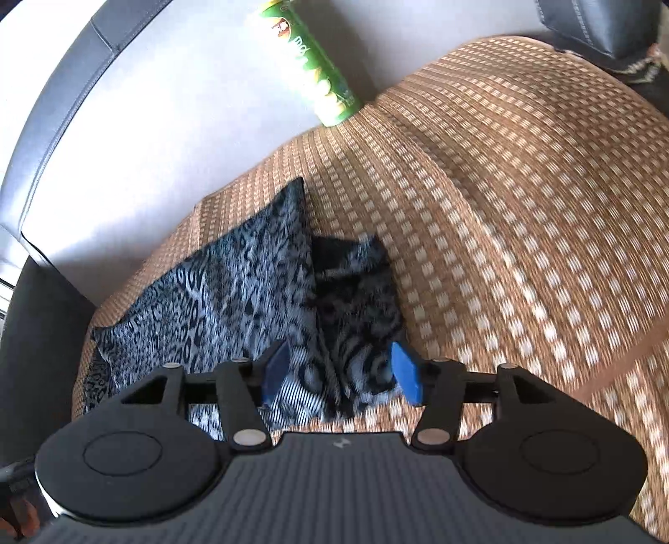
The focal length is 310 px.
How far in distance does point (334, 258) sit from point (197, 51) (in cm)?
41.8

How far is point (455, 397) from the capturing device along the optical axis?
74 millimetres

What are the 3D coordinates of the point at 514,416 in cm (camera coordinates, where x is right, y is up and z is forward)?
(4.0, -3.1, 6.0)

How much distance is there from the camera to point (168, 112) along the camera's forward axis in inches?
16.06

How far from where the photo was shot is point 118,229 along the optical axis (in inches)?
20.58

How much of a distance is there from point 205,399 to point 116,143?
57.6cm

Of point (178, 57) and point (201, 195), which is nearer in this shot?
point (178, 57)

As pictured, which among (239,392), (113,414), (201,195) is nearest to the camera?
(113,414)

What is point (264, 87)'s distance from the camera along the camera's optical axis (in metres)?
0.415

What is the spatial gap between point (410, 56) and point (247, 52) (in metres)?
0.261

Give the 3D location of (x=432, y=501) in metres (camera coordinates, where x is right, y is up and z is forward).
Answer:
(0.015, -0.036, 0.041)

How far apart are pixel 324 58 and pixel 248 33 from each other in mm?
134

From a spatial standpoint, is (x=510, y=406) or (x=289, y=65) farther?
(x=289, y=65)

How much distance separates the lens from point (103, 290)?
24.24 inches

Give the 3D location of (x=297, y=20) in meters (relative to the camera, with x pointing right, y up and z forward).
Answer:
(-0.062, 0.370, 0.316)

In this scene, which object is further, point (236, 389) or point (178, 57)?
point (178, 57)

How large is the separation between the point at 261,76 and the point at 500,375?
1.672ft

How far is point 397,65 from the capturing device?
41.4 centimetres

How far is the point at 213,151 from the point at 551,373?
0.552 meters

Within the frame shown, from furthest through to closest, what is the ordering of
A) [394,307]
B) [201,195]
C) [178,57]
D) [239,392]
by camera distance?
[201,195]
[178,57]
[394,307]
[239,392]

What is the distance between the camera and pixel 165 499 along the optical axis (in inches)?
1.46

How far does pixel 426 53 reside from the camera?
0.400 meters

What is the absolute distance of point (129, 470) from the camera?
0.134 feet
